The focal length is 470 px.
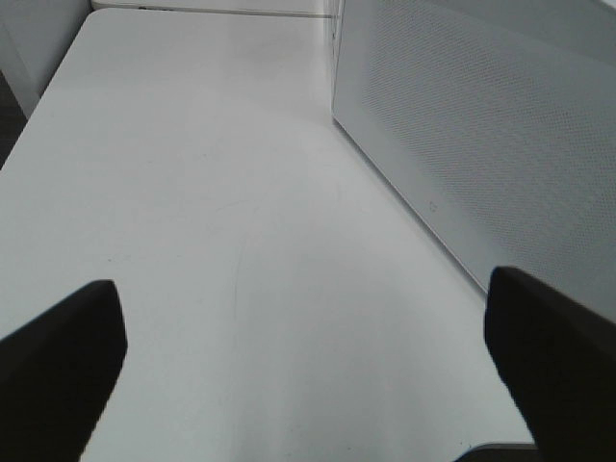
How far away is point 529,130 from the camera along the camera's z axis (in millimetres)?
308

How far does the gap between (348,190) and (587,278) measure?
9.22 inches

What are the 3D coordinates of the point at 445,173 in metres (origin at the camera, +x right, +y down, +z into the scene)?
(0.117, -0.030, 0.400)

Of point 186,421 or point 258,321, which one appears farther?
point 258,321

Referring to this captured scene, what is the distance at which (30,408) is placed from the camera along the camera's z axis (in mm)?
82

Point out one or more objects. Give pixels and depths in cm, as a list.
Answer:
- bench (213, 192): 47.8 cm

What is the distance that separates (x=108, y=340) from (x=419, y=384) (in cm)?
30.3

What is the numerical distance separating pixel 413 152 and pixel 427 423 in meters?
0.222

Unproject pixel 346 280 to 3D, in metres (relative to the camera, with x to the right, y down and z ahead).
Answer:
(0.036, 0.062, 0.419)

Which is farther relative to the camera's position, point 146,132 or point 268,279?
point 146,132

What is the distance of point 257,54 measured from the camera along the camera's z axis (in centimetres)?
63.0

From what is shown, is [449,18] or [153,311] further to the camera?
[153,311]

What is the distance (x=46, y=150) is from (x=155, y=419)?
314mm

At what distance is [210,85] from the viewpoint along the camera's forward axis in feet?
1.921

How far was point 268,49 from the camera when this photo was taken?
2.097ft

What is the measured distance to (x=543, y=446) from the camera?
0.101m

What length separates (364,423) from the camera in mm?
345

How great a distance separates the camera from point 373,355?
37.7 cm
